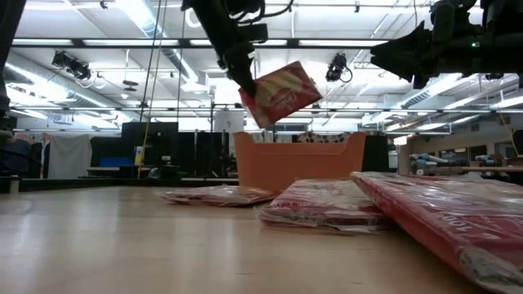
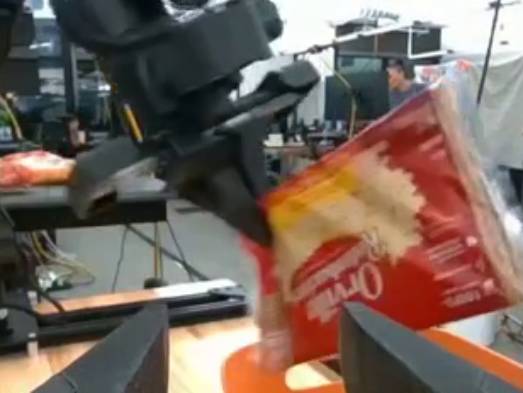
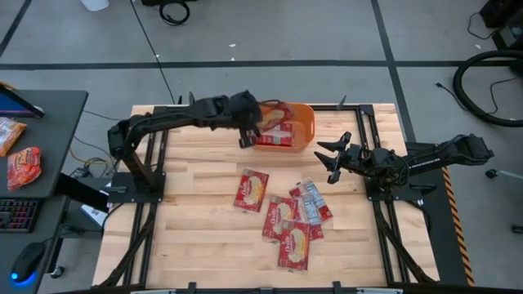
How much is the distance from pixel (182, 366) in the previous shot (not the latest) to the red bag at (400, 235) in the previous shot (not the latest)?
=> 41.2 cm.
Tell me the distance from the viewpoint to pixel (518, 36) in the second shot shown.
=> 533.0 cm.
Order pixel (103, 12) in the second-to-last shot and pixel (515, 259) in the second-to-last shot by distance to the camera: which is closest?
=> Pixel (515, 259) in the second-to-last shot.
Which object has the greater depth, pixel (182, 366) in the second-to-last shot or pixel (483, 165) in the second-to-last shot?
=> Pixel (182, 366) in the second-to-last shot.
